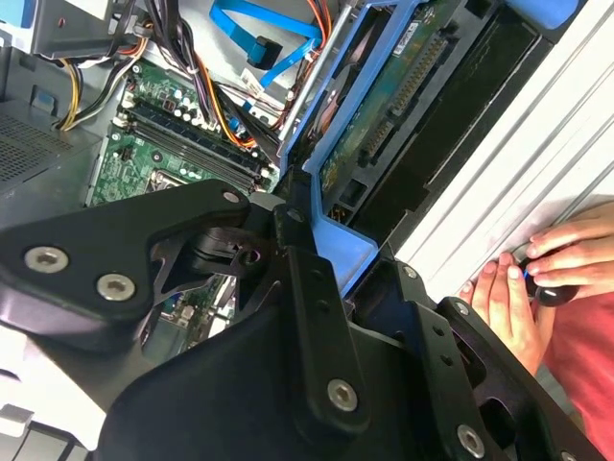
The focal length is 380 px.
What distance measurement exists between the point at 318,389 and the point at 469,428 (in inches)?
1.23

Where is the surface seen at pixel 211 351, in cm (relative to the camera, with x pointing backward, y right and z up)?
(-7.1, -1.8, -2.3)

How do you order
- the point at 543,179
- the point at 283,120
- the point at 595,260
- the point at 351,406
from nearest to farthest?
the point at 351,406 < the point at 283,120 < the point at 595,260 < the point at 543,179

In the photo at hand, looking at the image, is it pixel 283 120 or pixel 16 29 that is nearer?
pixel 16 29

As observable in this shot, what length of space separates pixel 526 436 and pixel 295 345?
0.203 ft

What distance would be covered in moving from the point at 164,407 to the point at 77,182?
1.295ft

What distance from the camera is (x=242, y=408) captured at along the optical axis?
0.208 ft

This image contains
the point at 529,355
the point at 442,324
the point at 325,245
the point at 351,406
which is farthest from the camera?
the point at 529,355

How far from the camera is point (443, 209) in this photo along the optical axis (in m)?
0.436

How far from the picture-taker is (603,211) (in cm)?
41.7

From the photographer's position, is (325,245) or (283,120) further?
(283,120)

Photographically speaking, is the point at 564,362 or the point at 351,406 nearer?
the point at 351,406

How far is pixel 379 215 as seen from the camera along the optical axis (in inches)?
6.18

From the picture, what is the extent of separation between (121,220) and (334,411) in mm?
59

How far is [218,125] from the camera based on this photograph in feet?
1.174

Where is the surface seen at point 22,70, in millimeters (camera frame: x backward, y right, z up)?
(-366, -276, 153)

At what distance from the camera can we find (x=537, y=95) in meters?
0.376

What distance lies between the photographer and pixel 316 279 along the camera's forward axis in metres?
0.091

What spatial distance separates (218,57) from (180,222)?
0.307 meters

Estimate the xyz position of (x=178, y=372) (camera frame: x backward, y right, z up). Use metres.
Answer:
(-0.064, -0.022, -0.025)

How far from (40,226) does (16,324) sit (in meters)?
0.019

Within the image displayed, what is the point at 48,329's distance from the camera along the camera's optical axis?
6.3cm

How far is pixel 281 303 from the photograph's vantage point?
8.7cm
